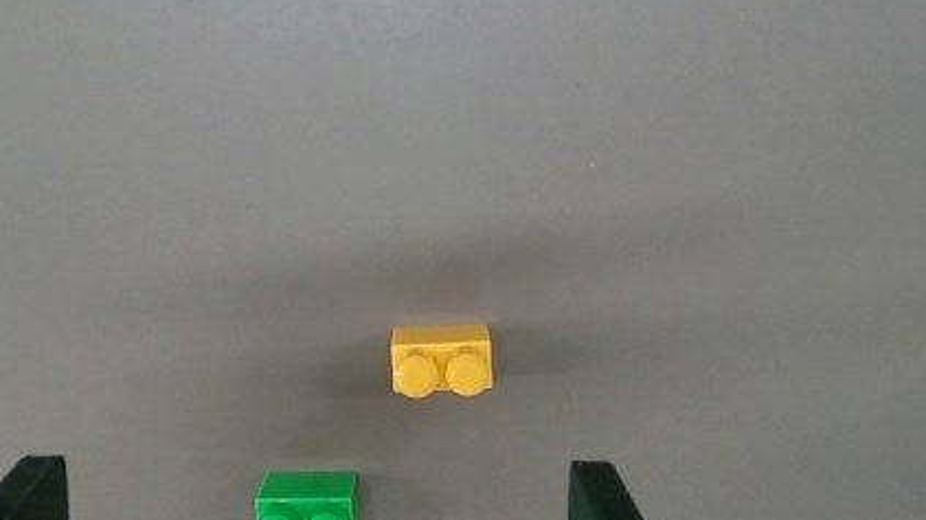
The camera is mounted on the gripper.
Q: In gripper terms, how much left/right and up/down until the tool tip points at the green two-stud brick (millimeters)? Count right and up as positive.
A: -36, -192
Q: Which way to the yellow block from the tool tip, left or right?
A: right
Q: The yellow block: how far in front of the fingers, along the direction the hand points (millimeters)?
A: 367
